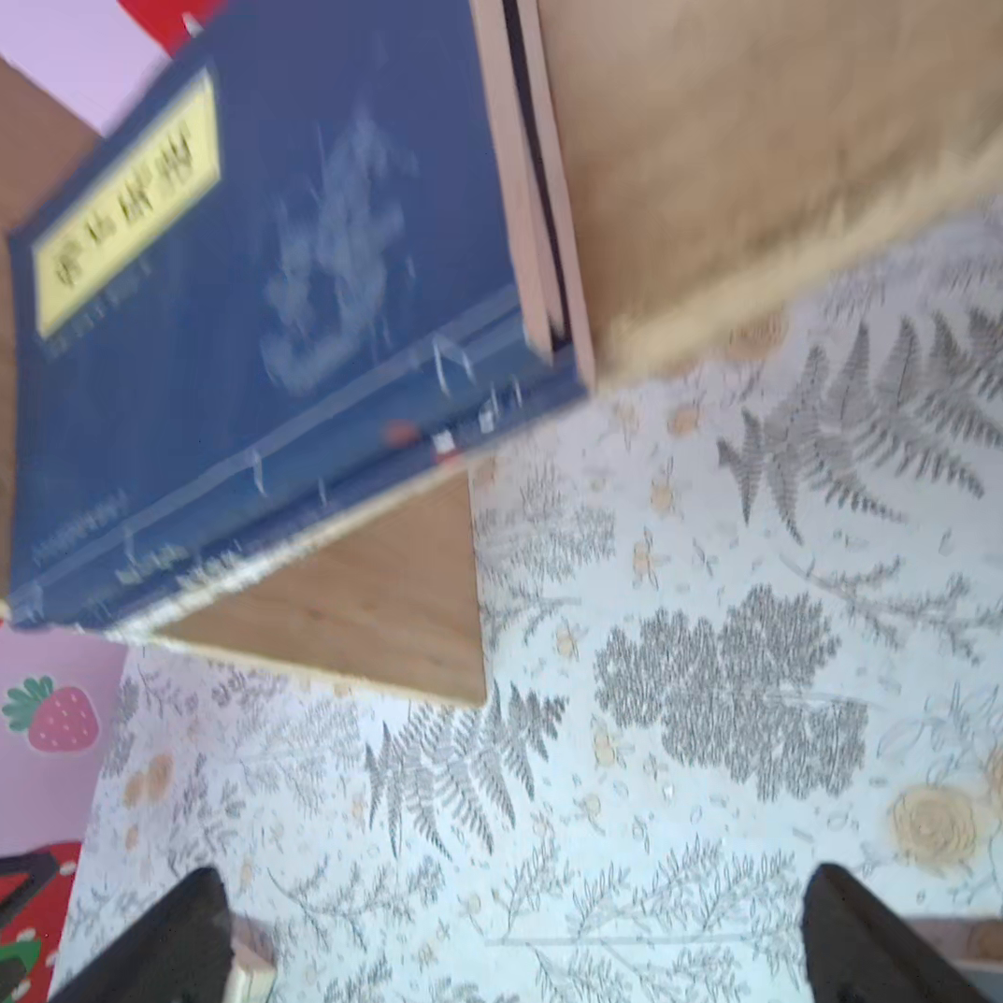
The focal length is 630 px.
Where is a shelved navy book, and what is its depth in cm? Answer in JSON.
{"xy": [275, 344], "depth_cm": 14.2}
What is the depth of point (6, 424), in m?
0.207
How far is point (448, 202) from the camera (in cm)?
12.3
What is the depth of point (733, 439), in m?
0.339
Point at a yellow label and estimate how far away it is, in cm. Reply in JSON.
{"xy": [168, 169], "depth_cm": 17.3}
